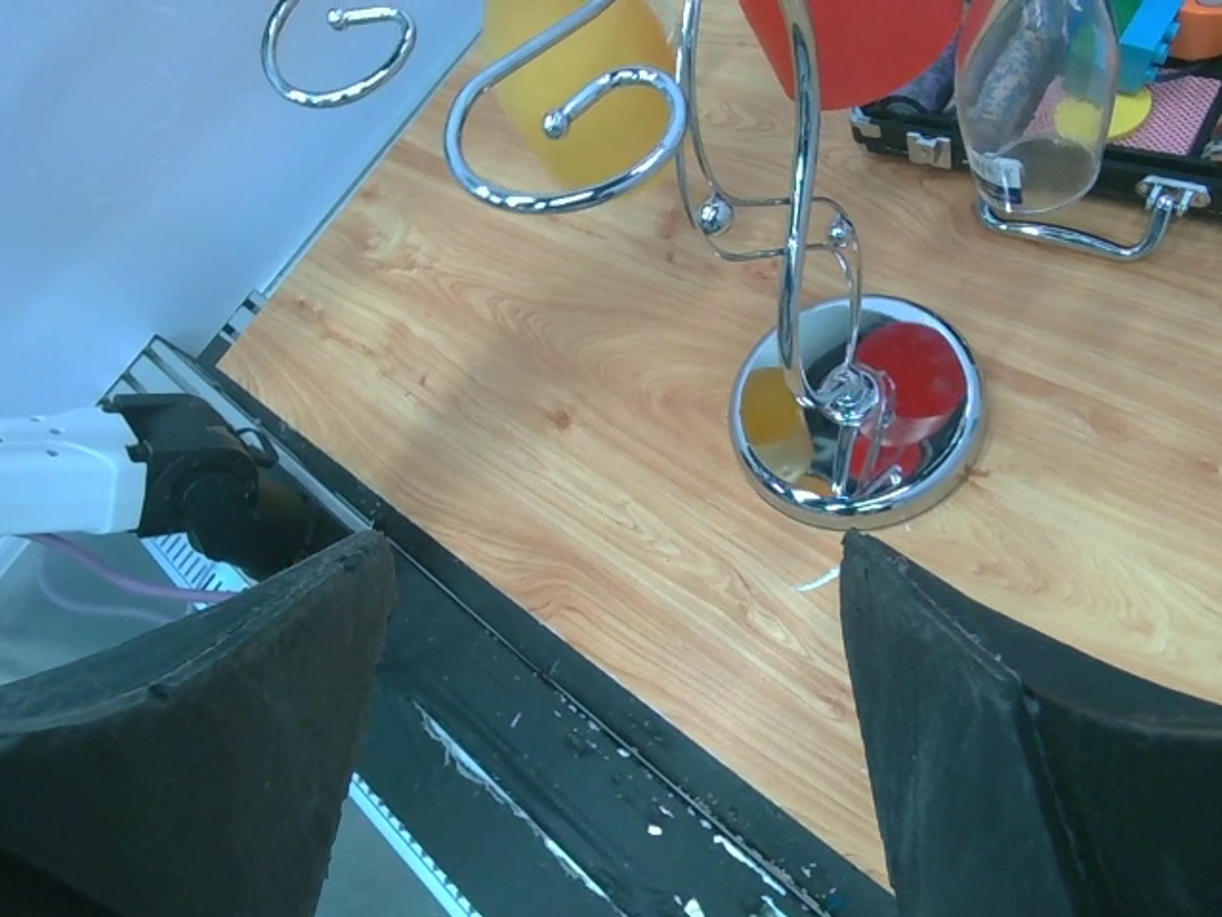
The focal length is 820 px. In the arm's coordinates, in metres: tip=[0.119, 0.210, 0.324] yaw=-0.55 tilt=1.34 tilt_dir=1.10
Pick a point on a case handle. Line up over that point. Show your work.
Case handle: pixel (1173, 195)
Spot straight below the gripper: (844, 742)
Offset right in the picture ≈ 0.208 m
Offset up in the picture ≈ 0.264 m
Picture right, in the arm's axes = (cos(yaw), sin(yaw)) = (cos(-0.55), sin(-0.55)) = (0.853, -0.523)
Picture up, in the arm's axes = (-sin(yaw), cos(yaw)) = (0.523, 0.853)
Move = offset right × picture right + offset up × picture up = 0.208 × (0.853, -0.523) + 0.264 × (0.523, 0.853) = (0.315, 0.116) m
New position = tip + move = (0.119, 0.210) + (0.315, 0.116) = (0.434, 0.326) m
Distance to move = √(0.315² + 0.116²) = 0.336 m
Lined up before moving (within 0.02 m)? 0.336 ≥ 0.02, so no
